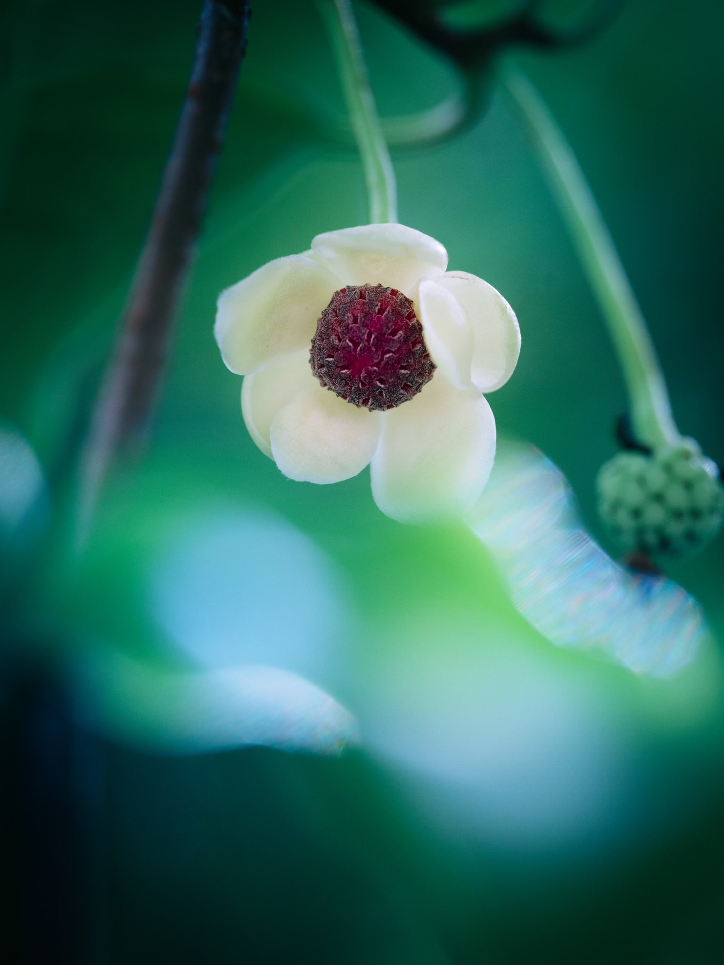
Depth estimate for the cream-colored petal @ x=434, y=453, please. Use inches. 2.5in
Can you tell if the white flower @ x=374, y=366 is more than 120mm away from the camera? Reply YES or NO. NO
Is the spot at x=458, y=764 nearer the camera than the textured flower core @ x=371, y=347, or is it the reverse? the textured flower core @ x=371, y=347
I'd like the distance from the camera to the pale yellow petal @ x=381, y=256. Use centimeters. 6.1cm
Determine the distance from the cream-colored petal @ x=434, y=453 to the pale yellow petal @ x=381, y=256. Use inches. 0.5in
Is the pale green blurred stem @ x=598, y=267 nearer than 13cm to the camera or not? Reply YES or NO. YES
